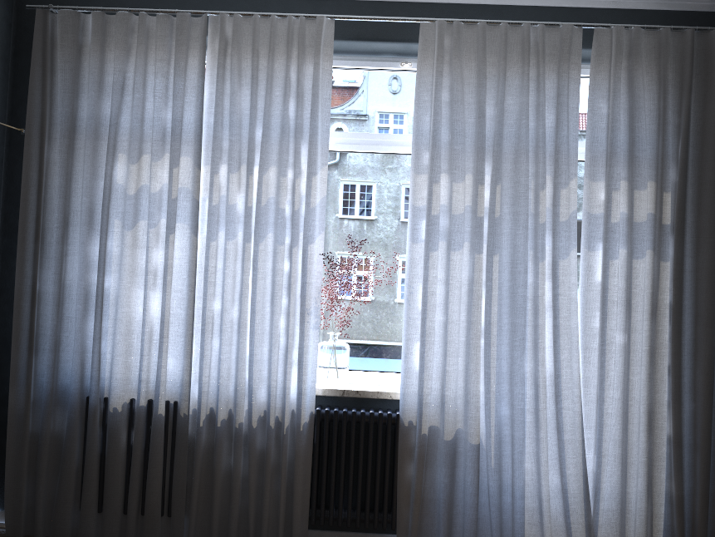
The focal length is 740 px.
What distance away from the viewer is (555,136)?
12.5 ft

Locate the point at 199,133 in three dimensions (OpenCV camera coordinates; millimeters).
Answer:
(-821, -702, 3811)

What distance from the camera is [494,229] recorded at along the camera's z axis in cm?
375

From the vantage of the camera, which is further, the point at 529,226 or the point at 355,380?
the point at 355,380

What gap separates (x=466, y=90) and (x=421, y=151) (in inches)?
15.6

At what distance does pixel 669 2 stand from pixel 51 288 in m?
3.61

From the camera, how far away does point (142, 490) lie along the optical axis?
3802mm

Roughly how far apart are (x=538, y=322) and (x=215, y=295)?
64.9 inches

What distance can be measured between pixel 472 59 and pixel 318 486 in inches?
94.1

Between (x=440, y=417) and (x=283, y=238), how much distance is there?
1.21 m

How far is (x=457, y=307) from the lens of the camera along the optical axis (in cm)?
375

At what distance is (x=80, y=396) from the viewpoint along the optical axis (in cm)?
381

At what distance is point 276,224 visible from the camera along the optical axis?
149 inches

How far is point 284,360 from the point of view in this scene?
3772 mm

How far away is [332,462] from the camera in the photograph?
12.4 feet

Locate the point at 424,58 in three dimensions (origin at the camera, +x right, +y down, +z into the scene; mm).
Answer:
(349, -1089, 3829)

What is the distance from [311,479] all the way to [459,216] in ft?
5.24

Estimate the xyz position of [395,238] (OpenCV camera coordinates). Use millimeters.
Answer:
(216, -172, 4190)

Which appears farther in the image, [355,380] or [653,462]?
[355,380]

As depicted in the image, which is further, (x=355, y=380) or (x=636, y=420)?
(x=355, y=380)

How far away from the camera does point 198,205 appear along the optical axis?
3.79 metres
